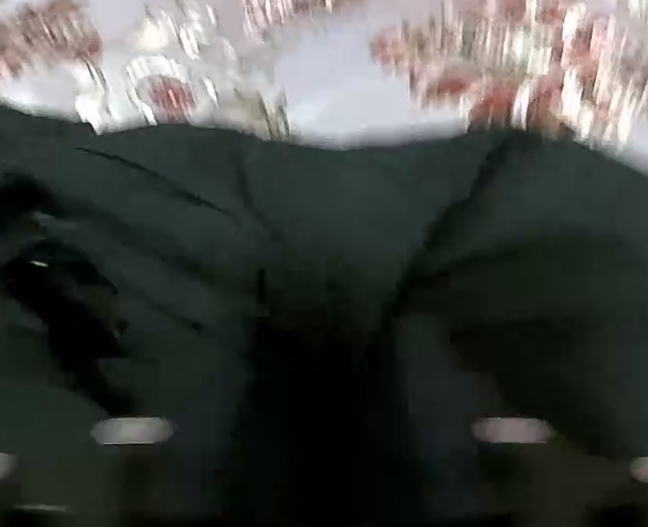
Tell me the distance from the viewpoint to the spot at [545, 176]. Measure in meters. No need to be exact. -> 0.16 meters
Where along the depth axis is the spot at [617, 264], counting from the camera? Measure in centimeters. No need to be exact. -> 14 centimeters
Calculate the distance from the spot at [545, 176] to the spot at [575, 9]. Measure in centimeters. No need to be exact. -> 19 centimeters
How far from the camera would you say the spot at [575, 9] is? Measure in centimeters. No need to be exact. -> 28 centimeters
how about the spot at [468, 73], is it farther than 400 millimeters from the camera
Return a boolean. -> false
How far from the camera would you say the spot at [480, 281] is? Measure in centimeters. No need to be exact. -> 15 centimeters
